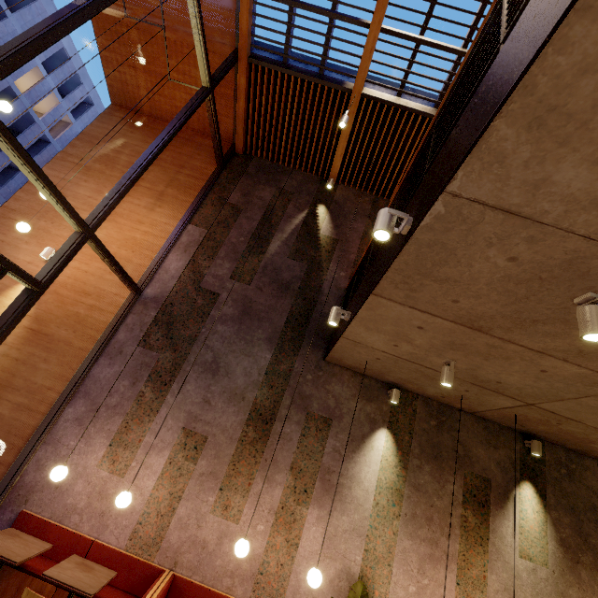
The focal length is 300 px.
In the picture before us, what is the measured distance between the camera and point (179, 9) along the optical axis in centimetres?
668

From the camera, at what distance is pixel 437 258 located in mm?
2494

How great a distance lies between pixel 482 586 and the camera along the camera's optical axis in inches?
185

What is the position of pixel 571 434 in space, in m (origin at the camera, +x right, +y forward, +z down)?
(4.52, 4.96, 2.24)

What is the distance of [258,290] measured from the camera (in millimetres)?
6535

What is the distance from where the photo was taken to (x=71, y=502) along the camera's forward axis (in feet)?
15.3

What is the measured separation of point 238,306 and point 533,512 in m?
6.52

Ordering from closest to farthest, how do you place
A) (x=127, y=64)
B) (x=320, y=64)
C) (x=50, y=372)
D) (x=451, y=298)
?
(x=451, y=298)
(x=50, y=372)
(x=320, y=64)
(x=127, y=64)

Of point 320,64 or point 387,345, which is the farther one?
point 320,64

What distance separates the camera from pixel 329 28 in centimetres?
618

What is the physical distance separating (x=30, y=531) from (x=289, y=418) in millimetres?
4104

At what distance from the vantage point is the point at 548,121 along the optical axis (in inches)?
57.2

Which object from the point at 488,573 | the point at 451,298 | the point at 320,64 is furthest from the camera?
the point at 320,64

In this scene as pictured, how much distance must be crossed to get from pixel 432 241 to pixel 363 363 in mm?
3444

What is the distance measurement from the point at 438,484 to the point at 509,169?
5488mm

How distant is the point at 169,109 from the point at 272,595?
10846 millimetres

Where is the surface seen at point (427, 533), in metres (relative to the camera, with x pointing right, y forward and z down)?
(2.11, 4.92, 3.87)

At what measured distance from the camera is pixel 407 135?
709 centimetres

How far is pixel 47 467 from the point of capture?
15.8ft

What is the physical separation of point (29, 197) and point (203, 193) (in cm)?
395

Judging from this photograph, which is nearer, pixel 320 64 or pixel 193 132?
pixel 320 64

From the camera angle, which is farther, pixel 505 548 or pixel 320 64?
pixel 320 64

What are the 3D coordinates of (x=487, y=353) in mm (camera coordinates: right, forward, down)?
(2262, 3592, 657)
